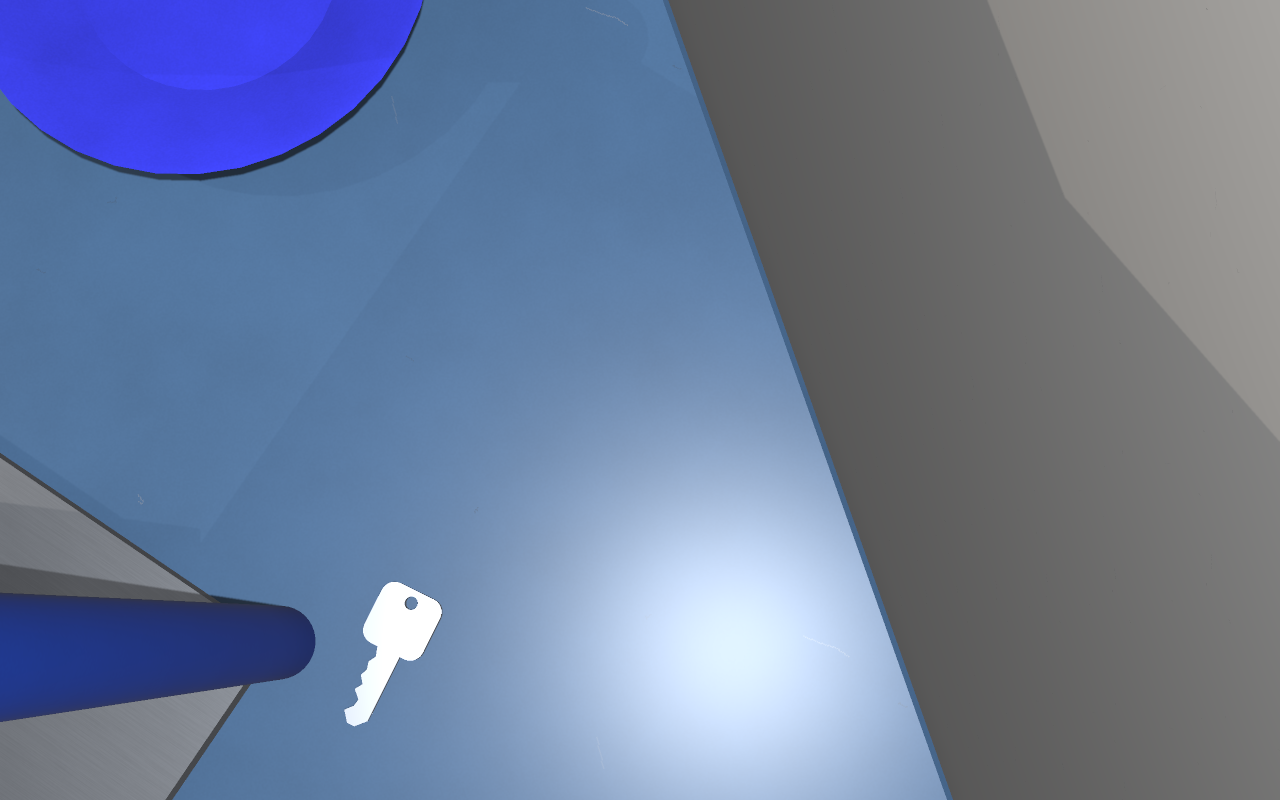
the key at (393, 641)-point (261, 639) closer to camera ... point (261, 639)
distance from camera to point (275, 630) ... 386 millimetres
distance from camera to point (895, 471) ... 1044 millimetres
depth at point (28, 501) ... 428 millimetres
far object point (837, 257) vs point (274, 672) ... point (837, 257)
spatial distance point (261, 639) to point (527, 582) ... 89 millimetres
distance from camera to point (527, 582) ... 431 millimetres
